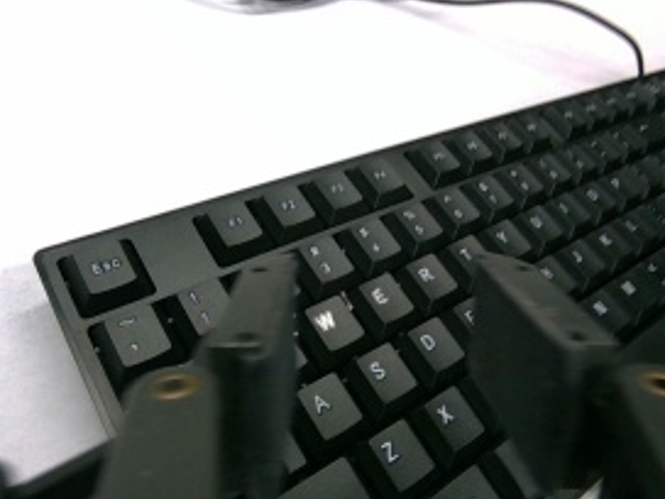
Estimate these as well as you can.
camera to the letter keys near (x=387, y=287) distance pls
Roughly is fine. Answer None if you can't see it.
Around 16 cm
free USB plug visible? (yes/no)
No
